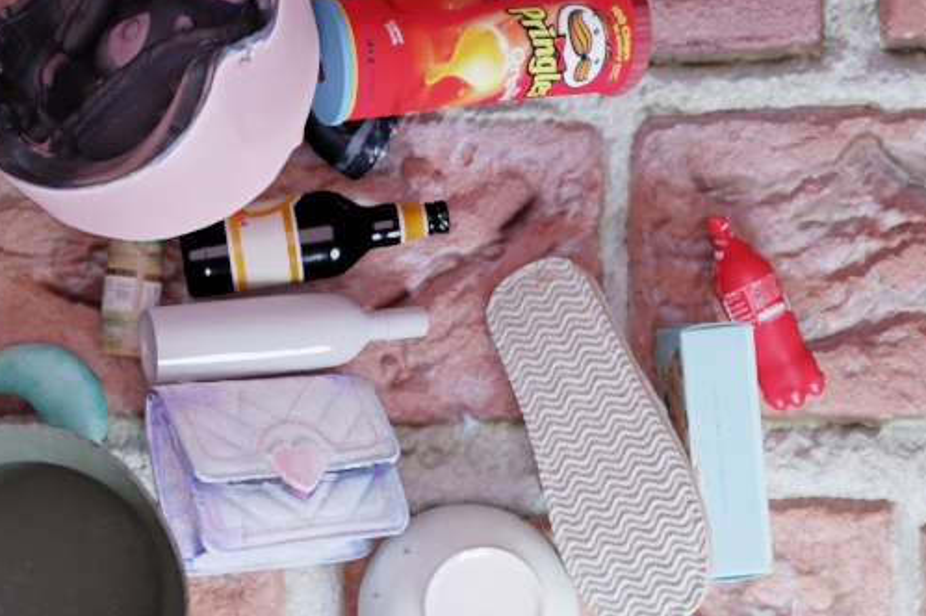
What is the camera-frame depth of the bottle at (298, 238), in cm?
115.1
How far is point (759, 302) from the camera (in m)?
1.151
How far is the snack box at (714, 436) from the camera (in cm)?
116.1
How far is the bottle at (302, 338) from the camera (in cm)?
114.8
